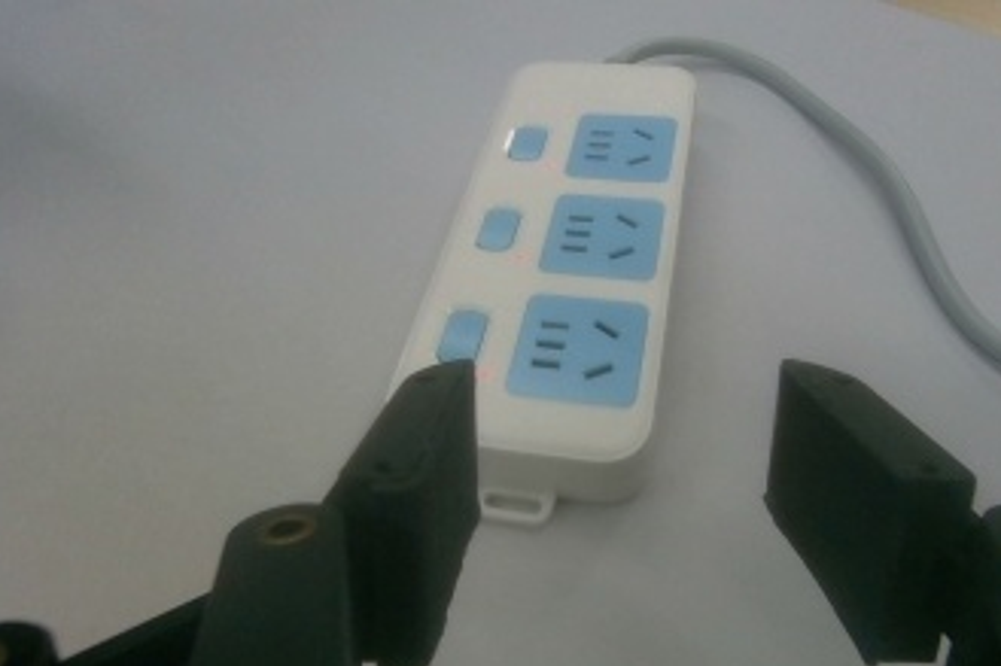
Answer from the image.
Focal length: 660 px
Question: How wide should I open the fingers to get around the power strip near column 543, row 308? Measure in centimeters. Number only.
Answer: 7.0

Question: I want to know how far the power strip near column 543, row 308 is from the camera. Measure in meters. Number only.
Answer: 0.188

